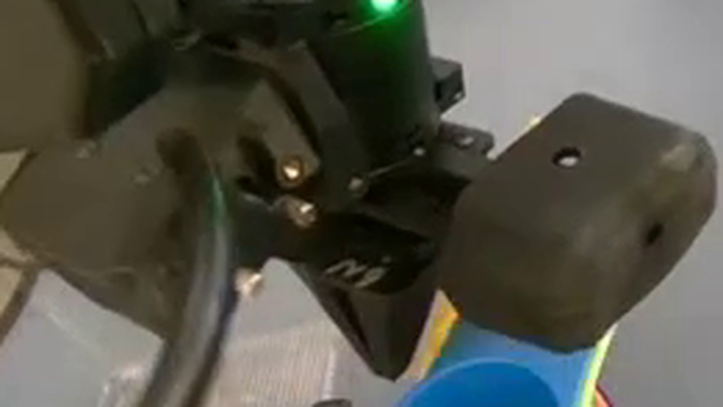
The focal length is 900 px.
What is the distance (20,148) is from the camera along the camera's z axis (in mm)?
152

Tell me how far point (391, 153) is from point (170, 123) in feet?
0.179

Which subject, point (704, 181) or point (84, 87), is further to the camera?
point (704, 181)

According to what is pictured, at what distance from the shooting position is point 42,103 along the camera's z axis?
0.468 ft

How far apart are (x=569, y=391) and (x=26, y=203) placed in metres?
0.146

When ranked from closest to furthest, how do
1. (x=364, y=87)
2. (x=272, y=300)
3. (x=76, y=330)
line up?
(x=364, y=87) → (x=272, y=300) → (x=76, y=330)

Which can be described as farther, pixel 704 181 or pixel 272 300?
pixel 272 300

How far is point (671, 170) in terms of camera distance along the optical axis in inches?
7.83

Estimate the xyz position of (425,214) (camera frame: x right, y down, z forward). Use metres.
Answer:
(0.017, 0.003, 0.233)

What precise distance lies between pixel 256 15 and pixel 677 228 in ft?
0.337

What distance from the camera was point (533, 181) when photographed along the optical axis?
0.675 ft

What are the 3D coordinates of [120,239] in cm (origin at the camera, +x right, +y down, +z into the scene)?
(-4.6, 0.8, 18.7)

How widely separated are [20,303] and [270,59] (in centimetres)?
41.9

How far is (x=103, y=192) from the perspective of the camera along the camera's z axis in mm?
195

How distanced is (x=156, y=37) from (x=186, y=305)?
2.36 inches

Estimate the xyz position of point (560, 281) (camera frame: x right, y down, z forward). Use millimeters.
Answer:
(42, 16, 186)

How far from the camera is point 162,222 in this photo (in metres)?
0.185

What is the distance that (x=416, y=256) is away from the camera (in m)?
0.238

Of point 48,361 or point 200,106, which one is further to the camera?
point 48,361

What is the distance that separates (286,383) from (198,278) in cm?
23.7

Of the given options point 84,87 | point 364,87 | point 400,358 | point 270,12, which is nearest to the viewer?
point 84,87

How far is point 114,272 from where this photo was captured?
7.26 inches

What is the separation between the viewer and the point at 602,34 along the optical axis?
49.5cm
